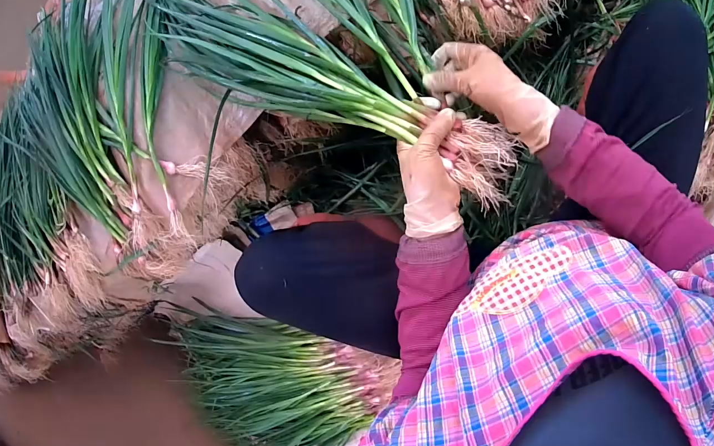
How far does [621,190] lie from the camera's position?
0.921 ft

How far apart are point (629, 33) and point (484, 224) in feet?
1.353

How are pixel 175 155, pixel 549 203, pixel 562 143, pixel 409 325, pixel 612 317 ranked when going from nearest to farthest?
pixel 612 317, pixel 562 143, pixel 409 325, pixel 175 155, pixel 549 203

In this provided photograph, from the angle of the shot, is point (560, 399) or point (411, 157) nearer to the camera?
point (560, 399)

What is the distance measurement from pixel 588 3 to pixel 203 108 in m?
0.743

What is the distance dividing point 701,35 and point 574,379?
0.433 meters

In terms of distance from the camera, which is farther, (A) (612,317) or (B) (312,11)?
(B) (312,11)

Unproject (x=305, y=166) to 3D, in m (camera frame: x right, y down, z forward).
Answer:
(-0.100, -0.105, 0.640)

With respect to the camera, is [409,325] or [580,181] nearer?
[580,181]

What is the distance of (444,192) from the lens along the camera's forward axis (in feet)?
1.195

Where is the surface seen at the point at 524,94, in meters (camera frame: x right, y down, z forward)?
(0.173, -0.131, 0.308)

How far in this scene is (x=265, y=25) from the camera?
40.1 cm

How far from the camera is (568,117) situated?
0.957 ft

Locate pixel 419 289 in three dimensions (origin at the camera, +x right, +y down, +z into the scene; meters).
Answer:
(0.069, 0.076, 0.379)

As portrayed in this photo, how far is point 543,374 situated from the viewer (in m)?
0.215

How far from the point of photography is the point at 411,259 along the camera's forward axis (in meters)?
0.375

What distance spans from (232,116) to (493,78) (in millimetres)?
384

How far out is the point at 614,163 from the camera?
0.281 metres

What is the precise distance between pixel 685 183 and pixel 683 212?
15.9 cm

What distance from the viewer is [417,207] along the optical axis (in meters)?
0.361

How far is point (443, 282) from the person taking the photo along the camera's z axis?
0.364 m

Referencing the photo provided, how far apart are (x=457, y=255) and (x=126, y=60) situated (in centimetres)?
56.9

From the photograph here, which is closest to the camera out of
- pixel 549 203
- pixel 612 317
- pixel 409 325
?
pixel 612 317
